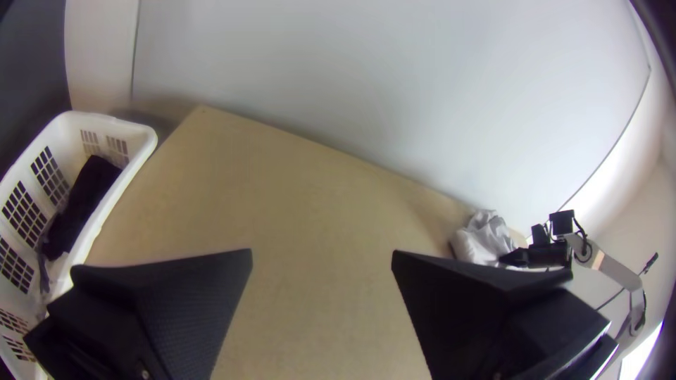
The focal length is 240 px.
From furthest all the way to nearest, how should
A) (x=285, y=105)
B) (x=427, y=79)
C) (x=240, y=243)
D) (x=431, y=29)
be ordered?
(x=285, y=105), (x=427, y=79), (x=431, y=29), (x=240, y=243)

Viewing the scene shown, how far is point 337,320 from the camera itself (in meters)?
0.314

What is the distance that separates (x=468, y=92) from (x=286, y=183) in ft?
1.747

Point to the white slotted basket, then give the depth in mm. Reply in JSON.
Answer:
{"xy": [133, 130], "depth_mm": 391}

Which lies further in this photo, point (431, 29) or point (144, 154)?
point (431, 29)

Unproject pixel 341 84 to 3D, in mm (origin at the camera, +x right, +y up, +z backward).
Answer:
(51, 278, -567)

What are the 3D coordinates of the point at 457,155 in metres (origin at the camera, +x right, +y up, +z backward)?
(0.426, 0.123, -0.669)

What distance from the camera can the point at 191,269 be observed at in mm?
63

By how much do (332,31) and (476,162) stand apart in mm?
592

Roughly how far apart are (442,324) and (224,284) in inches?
3.04

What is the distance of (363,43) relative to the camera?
488mm

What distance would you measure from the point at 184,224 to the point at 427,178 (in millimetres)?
707

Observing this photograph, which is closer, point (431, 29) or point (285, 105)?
point (431, 29)

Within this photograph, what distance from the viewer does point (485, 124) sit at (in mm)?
579

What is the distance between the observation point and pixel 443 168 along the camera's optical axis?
0.713 m

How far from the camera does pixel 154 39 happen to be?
1.572ft

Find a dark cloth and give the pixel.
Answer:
(84, 200)

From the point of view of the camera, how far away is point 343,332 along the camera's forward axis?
0.305 m

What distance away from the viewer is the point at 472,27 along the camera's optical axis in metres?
0.402
